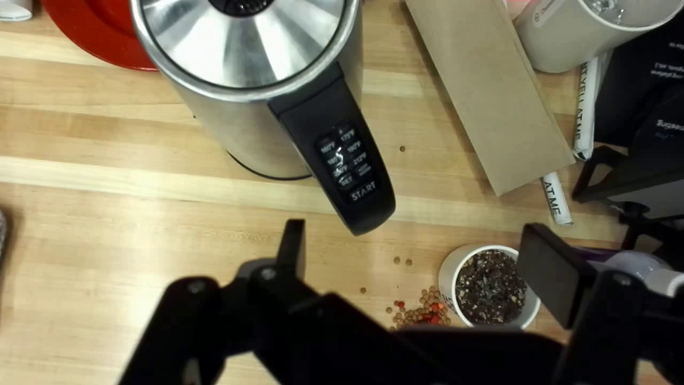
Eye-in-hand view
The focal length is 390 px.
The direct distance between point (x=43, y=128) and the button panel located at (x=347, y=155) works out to 38.3 centimetres.
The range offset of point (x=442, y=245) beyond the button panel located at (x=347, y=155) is 21.4 centimetres.
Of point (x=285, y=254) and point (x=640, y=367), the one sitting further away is point (x=640, y=367).
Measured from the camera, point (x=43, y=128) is 41.5 centimetres away.
